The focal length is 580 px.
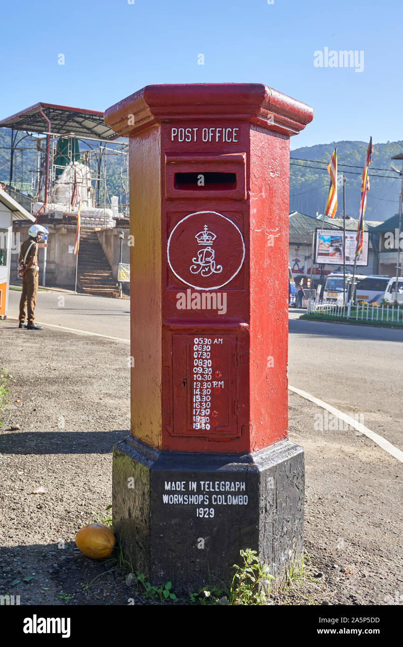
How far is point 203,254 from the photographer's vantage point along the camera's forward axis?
263 centimetres

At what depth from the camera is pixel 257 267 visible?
272cm

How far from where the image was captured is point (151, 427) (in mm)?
2828

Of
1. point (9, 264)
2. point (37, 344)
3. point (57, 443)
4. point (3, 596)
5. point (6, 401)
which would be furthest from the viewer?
point (9, 264)

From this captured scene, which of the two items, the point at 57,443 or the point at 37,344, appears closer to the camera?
the point at 57,443

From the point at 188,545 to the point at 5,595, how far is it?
82 cm

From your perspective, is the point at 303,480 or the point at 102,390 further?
the point at 102,390

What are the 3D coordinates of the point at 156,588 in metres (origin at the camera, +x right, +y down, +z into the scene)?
(-0.20, 1.19, 2.61)

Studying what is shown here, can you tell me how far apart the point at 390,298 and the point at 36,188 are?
2514 centimetres

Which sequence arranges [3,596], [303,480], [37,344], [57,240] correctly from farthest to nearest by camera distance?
[57,240], [37,344], [303,480], [3,596]

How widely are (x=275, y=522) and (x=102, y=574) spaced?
864 millimetres

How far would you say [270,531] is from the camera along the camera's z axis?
2713 mm

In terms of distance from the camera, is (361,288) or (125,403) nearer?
(125,403)

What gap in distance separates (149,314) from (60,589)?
131cm

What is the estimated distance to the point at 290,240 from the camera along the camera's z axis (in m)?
51.6

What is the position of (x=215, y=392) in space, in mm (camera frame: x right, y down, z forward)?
(63, 315, 2670)

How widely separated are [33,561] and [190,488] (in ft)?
2.98

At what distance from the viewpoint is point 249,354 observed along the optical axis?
2.67m

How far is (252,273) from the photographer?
2684 mm

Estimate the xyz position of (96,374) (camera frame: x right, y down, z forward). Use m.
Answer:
(-1.45, 0.69, 8.00)

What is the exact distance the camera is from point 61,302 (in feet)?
71.0

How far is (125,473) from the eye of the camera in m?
2.91
